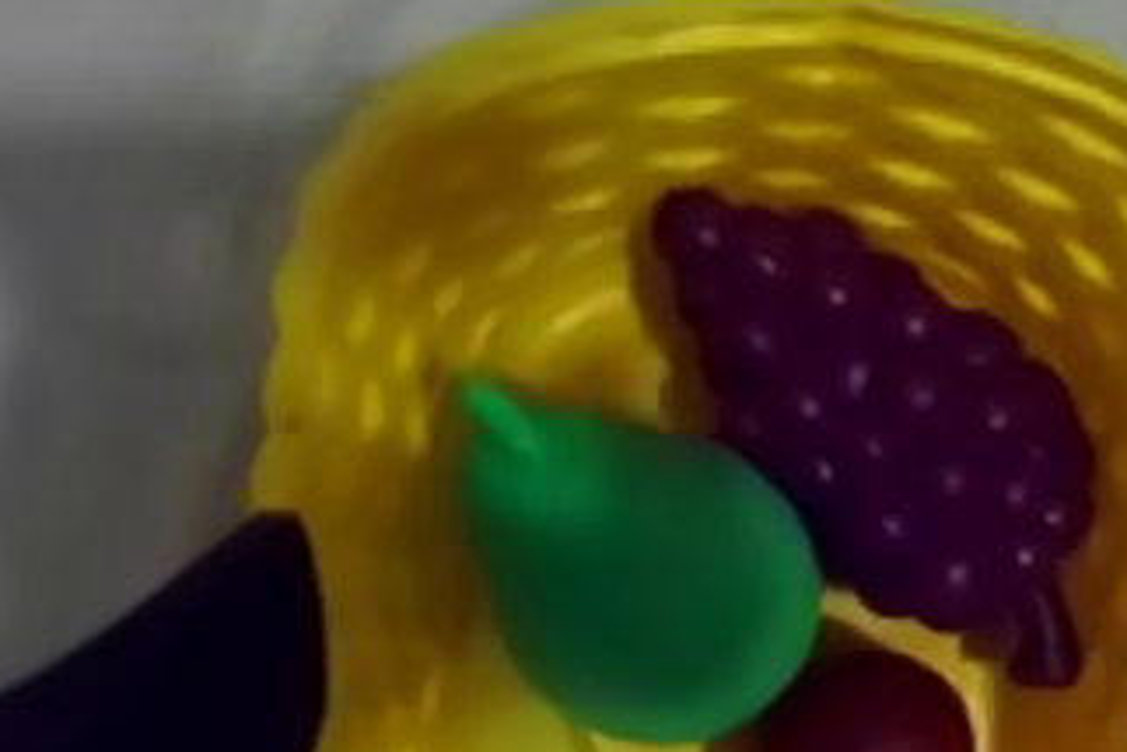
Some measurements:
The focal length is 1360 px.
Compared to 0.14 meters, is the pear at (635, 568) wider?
no
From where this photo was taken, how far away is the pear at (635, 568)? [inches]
Approximately 10.3 inches.
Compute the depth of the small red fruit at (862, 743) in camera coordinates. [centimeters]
It's about 25.9 centimeters away.
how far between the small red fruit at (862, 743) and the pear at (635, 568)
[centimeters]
Approximately 5.9 centimeters.
